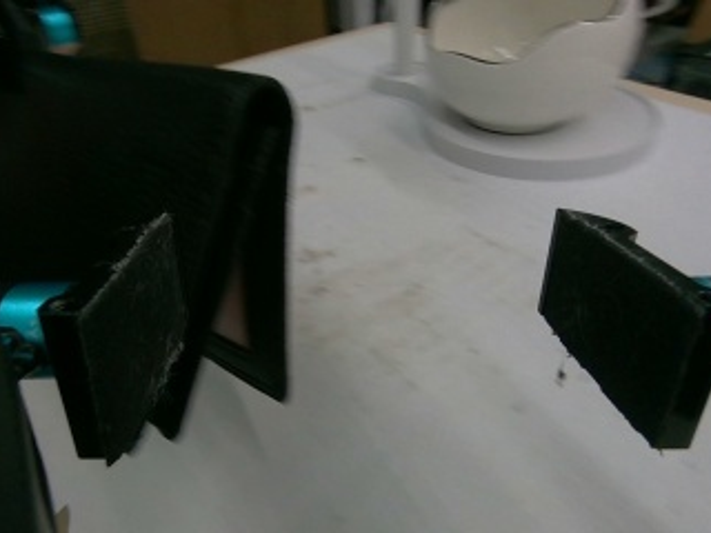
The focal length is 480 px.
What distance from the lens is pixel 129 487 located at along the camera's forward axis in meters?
0.174

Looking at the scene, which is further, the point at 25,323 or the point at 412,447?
the point at 412,447

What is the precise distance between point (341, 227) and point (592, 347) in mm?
209

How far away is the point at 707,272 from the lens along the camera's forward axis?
0.246 m

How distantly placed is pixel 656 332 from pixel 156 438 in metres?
0.179

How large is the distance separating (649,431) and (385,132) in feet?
1.129

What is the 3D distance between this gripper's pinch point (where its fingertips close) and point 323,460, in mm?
95

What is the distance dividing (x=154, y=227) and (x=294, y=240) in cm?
19.6

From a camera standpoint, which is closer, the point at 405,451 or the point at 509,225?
the point at 405,451

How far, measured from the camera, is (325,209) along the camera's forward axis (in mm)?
310

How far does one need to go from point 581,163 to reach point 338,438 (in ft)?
0.778

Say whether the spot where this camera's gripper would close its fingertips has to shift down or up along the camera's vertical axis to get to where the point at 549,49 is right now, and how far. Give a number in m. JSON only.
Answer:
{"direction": "up", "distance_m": 0.131}

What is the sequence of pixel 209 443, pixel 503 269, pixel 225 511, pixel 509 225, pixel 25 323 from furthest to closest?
pixel 509 225 > pixel 503 269 > pixel 209 443 > pixel 225 511 > pixel 25 323

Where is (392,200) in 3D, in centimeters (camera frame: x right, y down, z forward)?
(2.3, -4.2, 31.5)

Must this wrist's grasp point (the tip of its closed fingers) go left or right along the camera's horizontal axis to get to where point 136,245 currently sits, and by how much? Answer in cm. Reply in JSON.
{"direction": "left", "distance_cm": 4.1}

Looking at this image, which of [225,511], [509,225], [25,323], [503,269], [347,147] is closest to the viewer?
[25,323]

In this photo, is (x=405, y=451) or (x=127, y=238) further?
(x=405, y=451)

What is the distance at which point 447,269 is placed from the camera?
0.258 m

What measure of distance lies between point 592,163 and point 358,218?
0.153 meters

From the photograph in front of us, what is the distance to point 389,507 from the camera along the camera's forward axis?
0.165 m

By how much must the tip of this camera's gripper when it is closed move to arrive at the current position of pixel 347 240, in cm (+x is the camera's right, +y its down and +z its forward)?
(-0.7, -2.1, 17.1)

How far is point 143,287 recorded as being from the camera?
84 mm

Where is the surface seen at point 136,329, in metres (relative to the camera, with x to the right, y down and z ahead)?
(-0.038, 0.011, 0.081)

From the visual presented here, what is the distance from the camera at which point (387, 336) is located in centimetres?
22.5

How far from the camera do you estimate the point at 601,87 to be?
0.314m

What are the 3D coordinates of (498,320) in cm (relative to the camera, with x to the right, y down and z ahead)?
(6.6, 2.5, 22.8)

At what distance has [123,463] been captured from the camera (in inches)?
7.17
